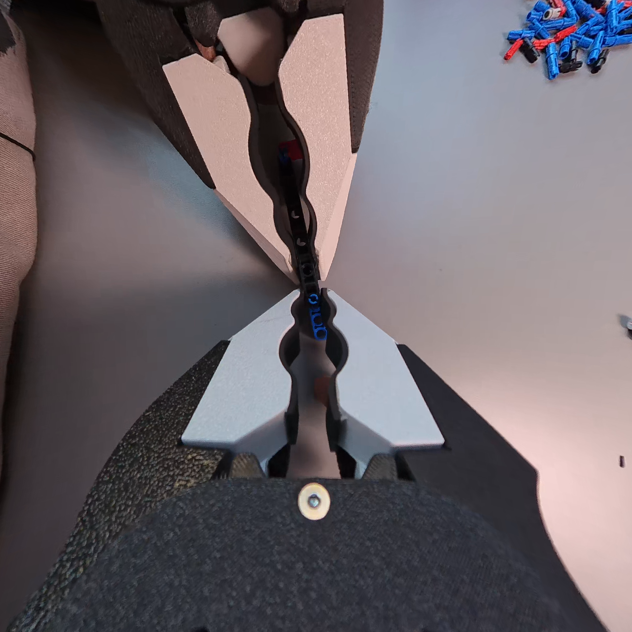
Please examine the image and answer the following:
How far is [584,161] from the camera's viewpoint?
176mm

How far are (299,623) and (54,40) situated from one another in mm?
315

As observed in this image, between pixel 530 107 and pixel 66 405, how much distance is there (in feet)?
1.12

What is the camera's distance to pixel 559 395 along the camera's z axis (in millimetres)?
154

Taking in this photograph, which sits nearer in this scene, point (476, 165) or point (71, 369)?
point (71, 369)

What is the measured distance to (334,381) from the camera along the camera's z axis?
0.08 m

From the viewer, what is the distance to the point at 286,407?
7.1cm

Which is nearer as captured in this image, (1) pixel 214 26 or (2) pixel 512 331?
(1) pixel 214 26

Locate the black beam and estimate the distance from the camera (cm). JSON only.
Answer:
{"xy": [297, 222], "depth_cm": 14.7}

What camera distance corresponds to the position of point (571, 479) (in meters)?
0.15

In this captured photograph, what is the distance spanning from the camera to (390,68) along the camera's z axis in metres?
0.18

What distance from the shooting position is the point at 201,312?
0.15 meters

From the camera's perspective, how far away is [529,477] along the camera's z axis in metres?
0.15

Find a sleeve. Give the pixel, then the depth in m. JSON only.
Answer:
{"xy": [13, 171], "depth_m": 0.143}

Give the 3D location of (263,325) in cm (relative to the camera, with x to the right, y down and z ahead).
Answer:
(-2.0, 0.4, 10.4)

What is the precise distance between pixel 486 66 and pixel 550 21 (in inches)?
2.20

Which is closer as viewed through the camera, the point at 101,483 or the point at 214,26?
the point at 101,483

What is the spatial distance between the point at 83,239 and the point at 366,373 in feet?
0.60

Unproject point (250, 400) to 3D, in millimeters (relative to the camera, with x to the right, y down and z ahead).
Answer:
(-18, 23, 74)

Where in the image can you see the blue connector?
(317, 321)
